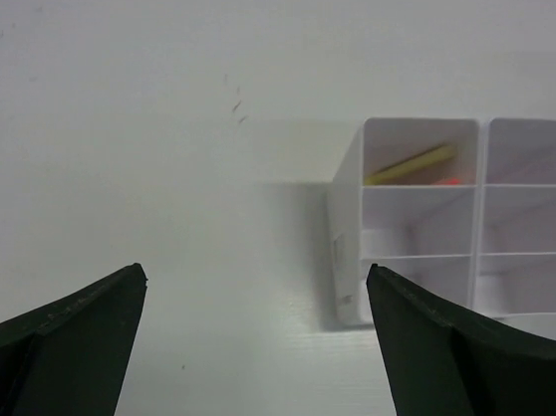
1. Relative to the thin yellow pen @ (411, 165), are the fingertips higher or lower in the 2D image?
The fingertips are lower in the 2D image.
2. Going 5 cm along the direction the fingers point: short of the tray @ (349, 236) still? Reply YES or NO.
YES.
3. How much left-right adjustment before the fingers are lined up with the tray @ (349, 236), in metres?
That's 0.070 m to the right.
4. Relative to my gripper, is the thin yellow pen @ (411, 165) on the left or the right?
Right, that's it.
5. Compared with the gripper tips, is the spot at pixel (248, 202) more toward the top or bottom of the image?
The spot at pixel (248, 202) is nearer the top of the image than the gripper tips.
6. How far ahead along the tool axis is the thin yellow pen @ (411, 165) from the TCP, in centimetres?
Looks like 17.9 cm.
